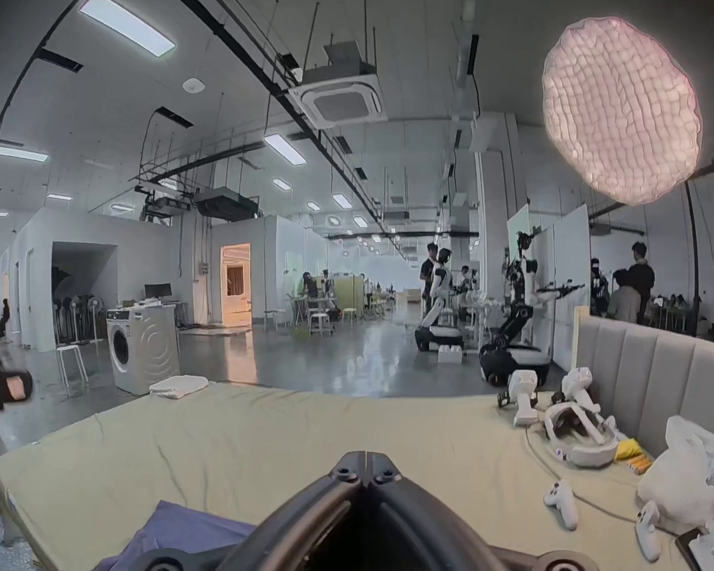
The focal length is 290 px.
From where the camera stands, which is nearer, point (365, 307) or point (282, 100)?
point (282, 100)

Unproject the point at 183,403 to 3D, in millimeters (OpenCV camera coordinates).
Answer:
(-765, 484, 1052)

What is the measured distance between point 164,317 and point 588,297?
4101 millimetres

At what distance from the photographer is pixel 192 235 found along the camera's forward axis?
280.30 inches

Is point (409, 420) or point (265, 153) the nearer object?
point (409, 420)

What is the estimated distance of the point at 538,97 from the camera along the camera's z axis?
4.555 metres

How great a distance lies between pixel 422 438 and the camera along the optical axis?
790 mm

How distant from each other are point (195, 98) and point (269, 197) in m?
3.596

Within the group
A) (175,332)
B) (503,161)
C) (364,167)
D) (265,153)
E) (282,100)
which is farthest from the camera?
(364,167)

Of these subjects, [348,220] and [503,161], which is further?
[348,220]

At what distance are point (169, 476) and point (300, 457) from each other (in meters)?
0.373

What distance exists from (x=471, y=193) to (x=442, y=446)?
734.3cm

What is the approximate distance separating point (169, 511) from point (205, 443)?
0.330 m

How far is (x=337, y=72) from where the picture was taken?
278.9 cm

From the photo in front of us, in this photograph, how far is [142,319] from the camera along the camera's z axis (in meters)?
2.250

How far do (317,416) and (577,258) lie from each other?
2.863 m

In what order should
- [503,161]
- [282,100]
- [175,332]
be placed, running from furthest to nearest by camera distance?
[503,161] > [282,100] > [175,332]

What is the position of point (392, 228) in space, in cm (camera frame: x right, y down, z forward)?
(95.5, -158.4, 795.2)

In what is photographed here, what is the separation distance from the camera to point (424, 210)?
25.582ft

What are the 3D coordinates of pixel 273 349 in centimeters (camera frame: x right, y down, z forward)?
(-141.4, 104.6, 467.1)

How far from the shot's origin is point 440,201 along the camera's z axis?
7669 mm

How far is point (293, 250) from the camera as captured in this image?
25.094 feet

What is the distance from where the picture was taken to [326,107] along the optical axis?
325.9 centimetres
